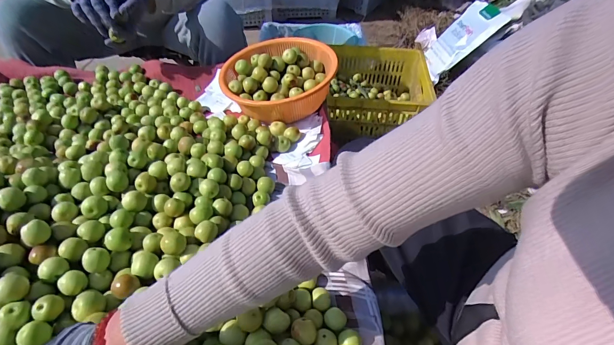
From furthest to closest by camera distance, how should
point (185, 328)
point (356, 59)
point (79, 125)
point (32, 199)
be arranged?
1. point (356, 59)
2. point (79, 125)
3. point (32, 199)
4. point (185, 328)

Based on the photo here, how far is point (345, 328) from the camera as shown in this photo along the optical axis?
44.8 cm

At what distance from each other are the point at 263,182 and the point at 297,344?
0.960 ft

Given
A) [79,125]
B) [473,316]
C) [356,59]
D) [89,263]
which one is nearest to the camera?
[473,316]

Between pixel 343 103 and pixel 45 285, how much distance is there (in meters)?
0.840

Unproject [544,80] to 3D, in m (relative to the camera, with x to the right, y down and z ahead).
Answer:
(0.122, -0.047, 0.169)

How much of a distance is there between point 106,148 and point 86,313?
15.41 inches

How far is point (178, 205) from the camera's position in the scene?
52.8 centimetres

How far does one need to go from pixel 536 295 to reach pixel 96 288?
0.505 meters

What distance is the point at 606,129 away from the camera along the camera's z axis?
15.9 centimetres

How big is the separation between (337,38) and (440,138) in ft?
4.559

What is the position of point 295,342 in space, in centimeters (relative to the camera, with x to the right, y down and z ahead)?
(-1.5, 20.6, 40.1)

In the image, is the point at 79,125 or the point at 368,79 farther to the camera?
the point at 368,79

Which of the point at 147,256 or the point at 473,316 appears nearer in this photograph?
the point at 473,316

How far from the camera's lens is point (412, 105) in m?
0.998

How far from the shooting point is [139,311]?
11.38 inches

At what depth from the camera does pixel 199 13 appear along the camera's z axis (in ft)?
3.195

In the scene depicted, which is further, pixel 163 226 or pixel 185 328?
pixel 163 226

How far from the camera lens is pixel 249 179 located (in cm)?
61.1

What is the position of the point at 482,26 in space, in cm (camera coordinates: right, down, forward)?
(77.3, -64.6, 146.1)

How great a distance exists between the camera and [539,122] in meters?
0.175

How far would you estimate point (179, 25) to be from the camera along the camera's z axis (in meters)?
1.090

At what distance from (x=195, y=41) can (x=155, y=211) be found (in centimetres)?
72.2
